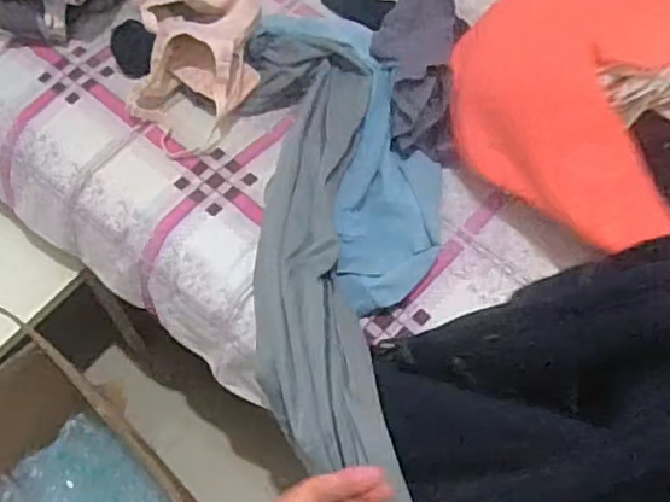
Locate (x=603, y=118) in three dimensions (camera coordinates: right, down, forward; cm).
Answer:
(27.8, -13.7, 76.8)

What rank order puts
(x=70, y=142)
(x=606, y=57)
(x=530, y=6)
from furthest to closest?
(x=70, y=142)
(x=530, y=6)
(x=606, y=57)

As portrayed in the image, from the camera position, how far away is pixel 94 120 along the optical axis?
0.992 m

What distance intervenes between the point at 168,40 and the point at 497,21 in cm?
42.5

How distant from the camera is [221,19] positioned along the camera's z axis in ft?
3.417

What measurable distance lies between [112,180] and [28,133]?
16.2 cm

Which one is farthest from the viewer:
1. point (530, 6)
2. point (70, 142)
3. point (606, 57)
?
point (70, 142)

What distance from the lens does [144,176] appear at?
3.092 ft

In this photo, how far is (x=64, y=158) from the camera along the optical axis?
3.178 ft

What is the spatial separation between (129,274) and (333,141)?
0.341 metres

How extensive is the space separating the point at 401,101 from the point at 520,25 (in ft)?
0.531

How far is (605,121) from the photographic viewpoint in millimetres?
768

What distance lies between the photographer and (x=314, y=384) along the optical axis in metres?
0.746

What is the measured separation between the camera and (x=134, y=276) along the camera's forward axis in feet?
3.186

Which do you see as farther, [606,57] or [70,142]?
[70,142]

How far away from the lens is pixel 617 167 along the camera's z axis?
0.774 metres

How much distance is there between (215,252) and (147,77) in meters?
0.271

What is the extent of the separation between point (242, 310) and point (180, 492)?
1.408ft

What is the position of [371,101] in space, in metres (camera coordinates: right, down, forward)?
(0.044, -0.189, 0.919)

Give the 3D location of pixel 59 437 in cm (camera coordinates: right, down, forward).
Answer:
(-48.8, 33.0, 123.2)

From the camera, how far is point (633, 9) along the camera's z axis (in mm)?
784
